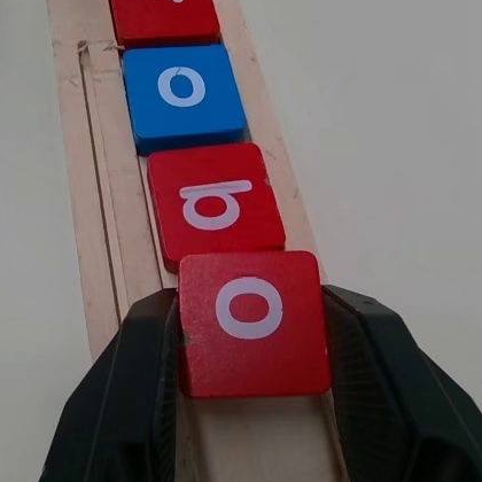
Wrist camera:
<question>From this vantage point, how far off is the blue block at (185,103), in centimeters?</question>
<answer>12.5</answer>
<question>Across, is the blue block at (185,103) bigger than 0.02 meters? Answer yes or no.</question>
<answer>Yes.</answer>
